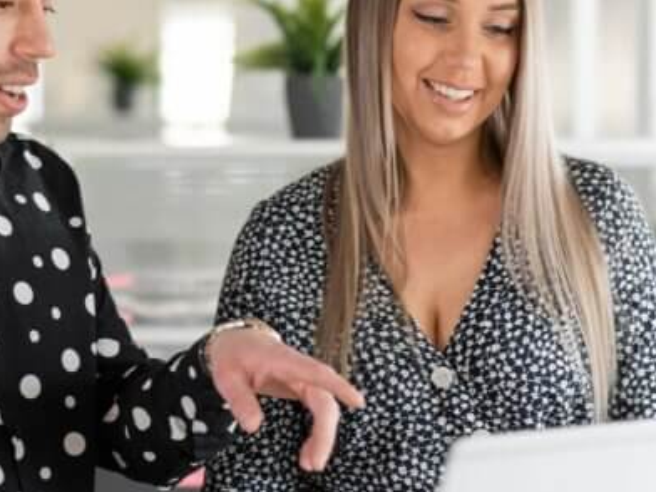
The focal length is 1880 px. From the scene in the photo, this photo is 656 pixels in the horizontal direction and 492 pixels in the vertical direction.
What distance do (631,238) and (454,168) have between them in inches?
9.0

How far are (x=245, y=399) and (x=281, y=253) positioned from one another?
43 cm

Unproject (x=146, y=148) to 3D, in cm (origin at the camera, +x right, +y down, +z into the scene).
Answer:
(-38, -20, 387)

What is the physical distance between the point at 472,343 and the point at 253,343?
459 millimetres

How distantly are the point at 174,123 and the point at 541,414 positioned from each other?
18.2 feet

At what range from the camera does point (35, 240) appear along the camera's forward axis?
201cm

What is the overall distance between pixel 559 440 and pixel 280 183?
261 cm

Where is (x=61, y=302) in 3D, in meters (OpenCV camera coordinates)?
(-0.28, 0.06, 1.99)

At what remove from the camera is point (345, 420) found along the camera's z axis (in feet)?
6.99

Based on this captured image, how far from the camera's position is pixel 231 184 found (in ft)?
13.0

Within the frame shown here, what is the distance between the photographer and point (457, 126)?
2.21 meters

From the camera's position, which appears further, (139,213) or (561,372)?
(139,213)

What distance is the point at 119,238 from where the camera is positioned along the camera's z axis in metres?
3.98

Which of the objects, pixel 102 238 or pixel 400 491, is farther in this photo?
pixel 102 238

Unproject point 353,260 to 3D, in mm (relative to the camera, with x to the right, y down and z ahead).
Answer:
(30, 16, 2179)

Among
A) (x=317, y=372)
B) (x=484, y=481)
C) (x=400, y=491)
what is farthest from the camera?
(x=400, y=491)

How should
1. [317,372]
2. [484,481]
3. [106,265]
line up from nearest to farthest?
[484,481] → [317,372] → [106,265]

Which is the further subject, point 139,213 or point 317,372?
point 139,213

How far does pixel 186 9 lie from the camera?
25.4 ft

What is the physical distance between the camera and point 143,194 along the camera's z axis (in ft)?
13.0

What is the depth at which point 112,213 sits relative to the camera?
3.97 meters

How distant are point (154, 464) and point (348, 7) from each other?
2.12ft

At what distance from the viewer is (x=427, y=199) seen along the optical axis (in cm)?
230
